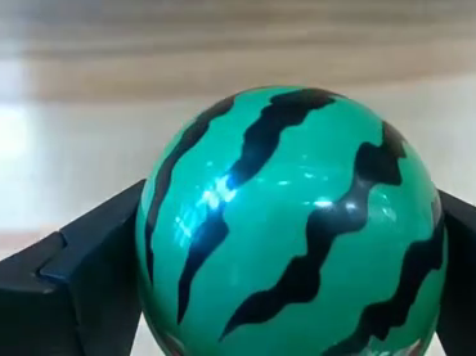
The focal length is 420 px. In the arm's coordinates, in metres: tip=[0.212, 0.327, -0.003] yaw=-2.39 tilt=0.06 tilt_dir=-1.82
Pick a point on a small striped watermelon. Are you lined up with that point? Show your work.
Small striped watermelon: at (292, 220)
Going straight down, the gripper lands at: (287, 201)
Offset right in the picture ≈ -0.006 m
Offset up in the picture ≈ 0.020 m (measured in the arm's xy plane; from this camera angle, the point appears below the landing spot)
Picture right, in the arm's axes = (cos(yaw), sin(yaw)) = (cos(-2.39), sin(-2.39)) = (-0.731, -0.683)
Picture up, in the arm's axes = (-sin(yaw), cos(yaw)) = (0.683, -0.731)
Move = offset right · picture right + offset up · picture up = -0.006 · (-0.731, -0.683) + 0.020 · (0.683, -0.731) = (0.018, -0.011) m
Goal = tip + move = (0.212, 0.327) + (0.018, -0.011) = (0.230, 0.316) m
Length of the move = √(0.018² + (-0.011)²) = 0.021 m
Lined up (within 0.02 m)? 0.021 ≥ 0.02, so no
